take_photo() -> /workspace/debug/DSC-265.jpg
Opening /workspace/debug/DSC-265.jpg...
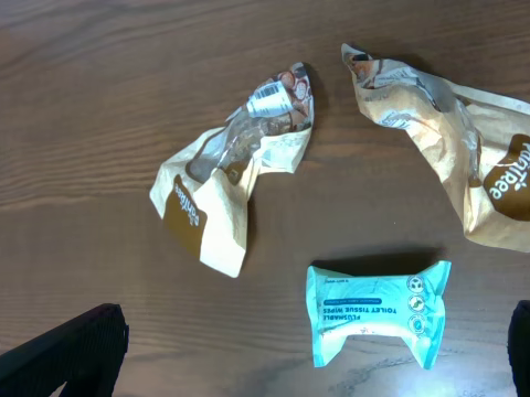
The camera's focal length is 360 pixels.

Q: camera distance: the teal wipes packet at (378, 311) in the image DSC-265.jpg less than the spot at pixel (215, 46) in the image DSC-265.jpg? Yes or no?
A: yes
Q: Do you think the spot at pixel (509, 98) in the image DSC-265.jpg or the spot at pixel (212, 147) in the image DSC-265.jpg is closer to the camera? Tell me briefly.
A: the spot at pixel (509, 98) in the image DSC-265.jpg
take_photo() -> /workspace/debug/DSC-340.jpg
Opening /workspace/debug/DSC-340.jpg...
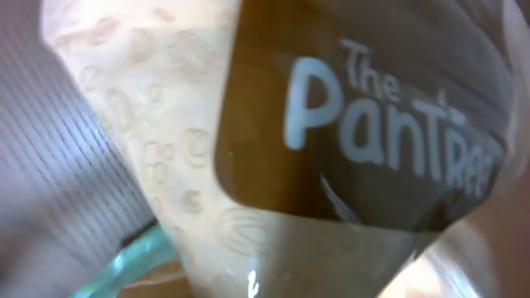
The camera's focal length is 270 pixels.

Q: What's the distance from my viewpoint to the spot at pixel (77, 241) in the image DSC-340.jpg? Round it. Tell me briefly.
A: About 0.19 m.
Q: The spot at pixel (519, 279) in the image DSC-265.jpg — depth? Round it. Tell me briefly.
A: Somewhere near 0.28 m.
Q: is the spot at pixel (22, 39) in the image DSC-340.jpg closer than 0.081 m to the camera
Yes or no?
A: no
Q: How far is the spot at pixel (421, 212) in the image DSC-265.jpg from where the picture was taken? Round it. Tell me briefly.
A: 0.31 m or so.
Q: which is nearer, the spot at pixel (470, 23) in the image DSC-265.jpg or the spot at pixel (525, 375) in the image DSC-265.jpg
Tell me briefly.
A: Closer: the spot at pixel (525, 375) in the image DSC-265.jpg
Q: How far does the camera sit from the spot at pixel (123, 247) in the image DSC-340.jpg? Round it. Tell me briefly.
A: Approximately 0.20 m.
